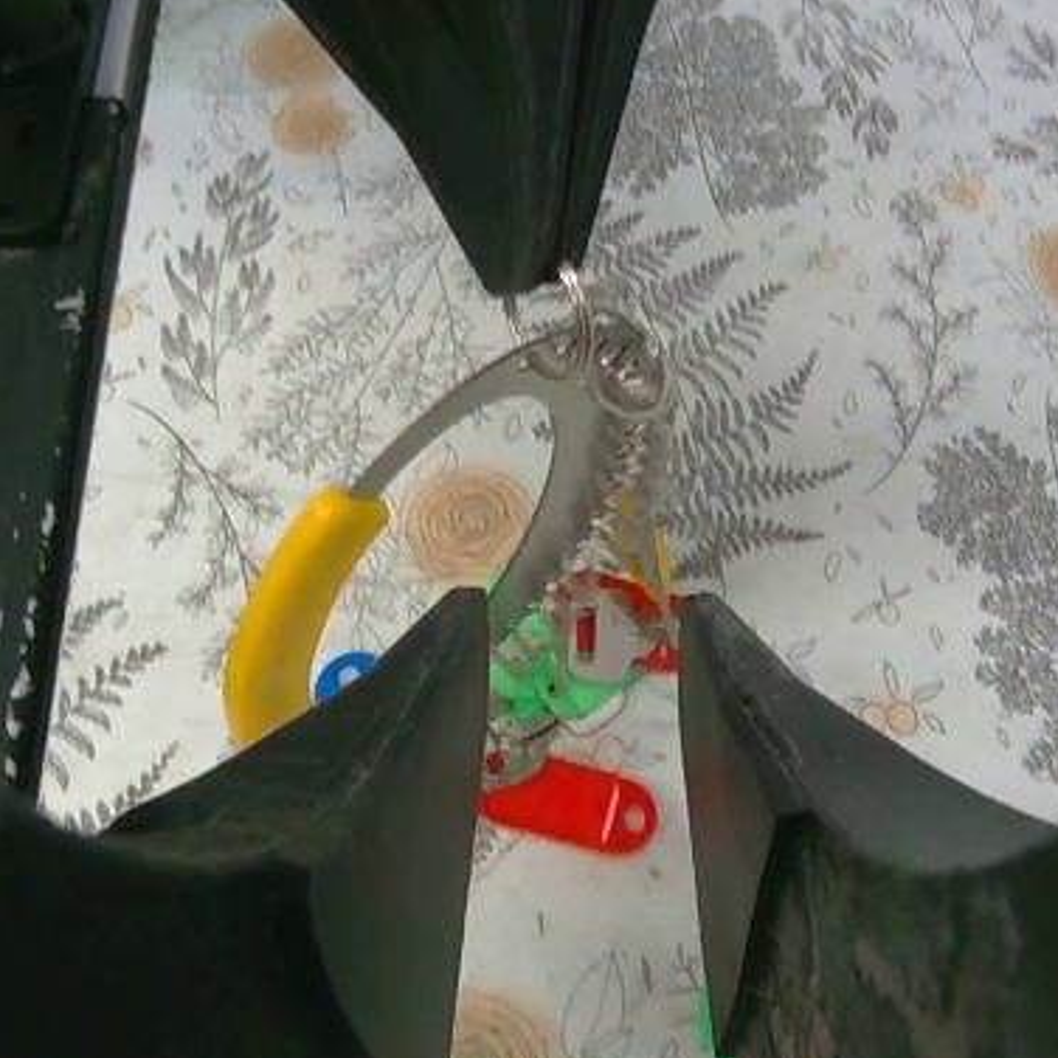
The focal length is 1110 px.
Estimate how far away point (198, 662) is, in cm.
30.0
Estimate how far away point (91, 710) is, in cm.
29.2
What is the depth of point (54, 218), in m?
0.363
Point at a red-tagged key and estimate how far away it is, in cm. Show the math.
Position in the image: (581, 806)
Opposite edges: (510, 787), (657, 825)
Apparent size = √((657 - 510)² + (825 - 787)²) = 152 px
Real size ≈ 3.9 cm
Distance = focal length × real size / apparent size = 1110 × 3.9 / 152 = 28.5 cm
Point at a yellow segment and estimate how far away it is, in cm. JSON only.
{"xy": [336, 527], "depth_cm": 18.3}
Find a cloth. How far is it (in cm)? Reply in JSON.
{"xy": [1042, 195], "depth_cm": 40.7}
